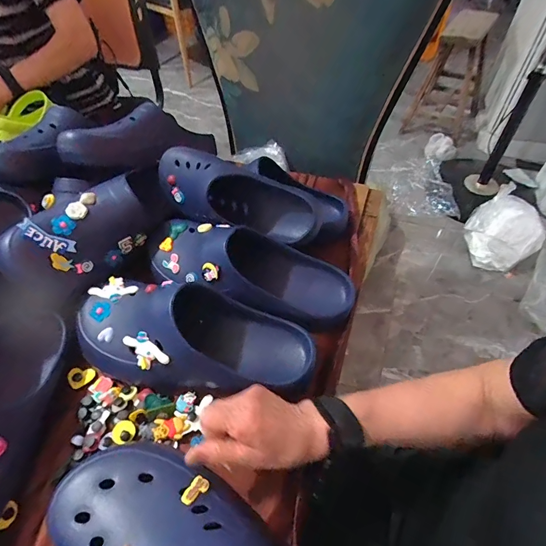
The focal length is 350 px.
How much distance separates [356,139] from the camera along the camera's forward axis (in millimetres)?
722

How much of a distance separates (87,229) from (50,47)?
57.1 centimetres

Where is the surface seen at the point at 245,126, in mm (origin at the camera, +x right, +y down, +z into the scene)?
(-57, -309, 745)

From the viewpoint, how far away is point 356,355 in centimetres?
105.0

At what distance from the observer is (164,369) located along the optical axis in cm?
40.6

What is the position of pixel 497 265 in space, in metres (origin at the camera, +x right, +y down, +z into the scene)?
(0.760, -0.027, 1.201)

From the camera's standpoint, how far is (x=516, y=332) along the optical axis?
1067 millimetres

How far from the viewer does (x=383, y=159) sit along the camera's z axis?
1.662 meters

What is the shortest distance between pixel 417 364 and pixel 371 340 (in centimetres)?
14.3

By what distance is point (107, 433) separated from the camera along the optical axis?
1.323ft

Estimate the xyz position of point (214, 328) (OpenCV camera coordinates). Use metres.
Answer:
(-0.080, 0.075, 0.483)

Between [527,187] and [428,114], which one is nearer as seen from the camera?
[527,187]

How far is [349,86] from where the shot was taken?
627 mm

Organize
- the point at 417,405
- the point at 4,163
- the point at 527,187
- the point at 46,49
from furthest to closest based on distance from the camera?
the point at 527,187 → the point at 46,49 → the point at 4,163 → the point at 417,405

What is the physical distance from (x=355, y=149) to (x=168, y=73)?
5.896 ft

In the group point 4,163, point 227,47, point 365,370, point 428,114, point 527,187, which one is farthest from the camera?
point 428,114

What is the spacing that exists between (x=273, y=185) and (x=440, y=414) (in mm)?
341

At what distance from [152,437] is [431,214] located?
1288mm

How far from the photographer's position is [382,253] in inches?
51.58

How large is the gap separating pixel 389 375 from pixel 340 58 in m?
0.820

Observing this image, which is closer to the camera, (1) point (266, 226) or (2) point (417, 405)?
(2) point (417, 405)

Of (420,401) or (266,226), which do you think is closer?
(420,401)

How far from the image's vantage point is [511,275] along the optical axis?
1195 millimetres
